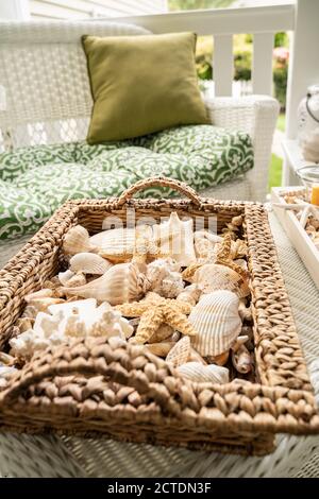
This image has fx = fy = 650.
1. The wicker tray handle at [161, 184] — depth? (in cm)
roughly 129.7 cm
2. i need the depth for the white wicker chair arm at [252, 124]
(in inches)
roughly 80.0 in
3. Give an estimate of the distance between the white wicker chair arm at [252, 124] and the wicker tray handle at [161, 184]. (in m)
roughly 0.829 m
